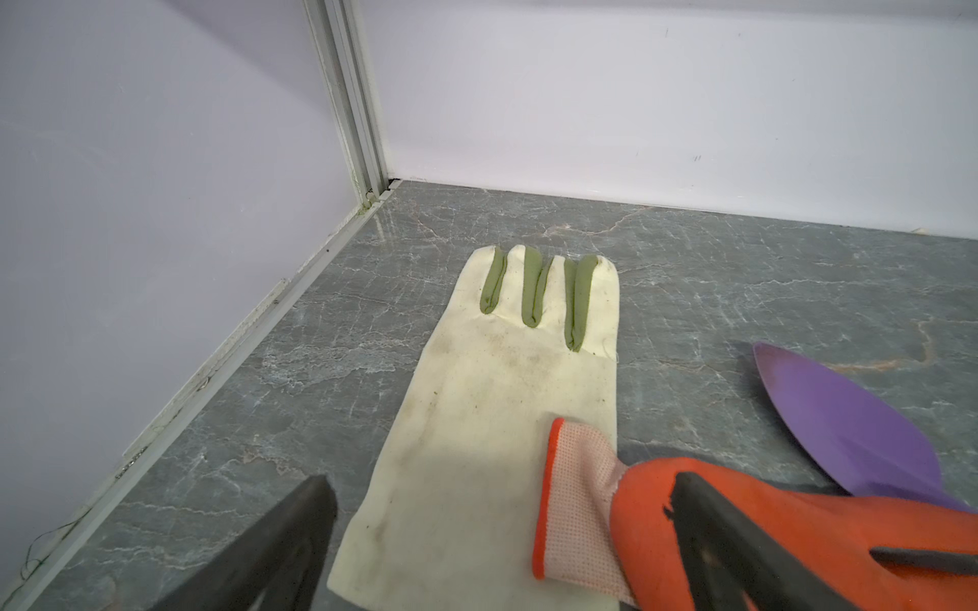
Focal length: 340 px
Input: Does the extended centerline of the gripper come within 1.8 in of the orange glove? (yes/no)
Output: no
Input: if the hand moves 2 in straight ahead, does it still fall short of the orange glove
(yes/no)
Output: no
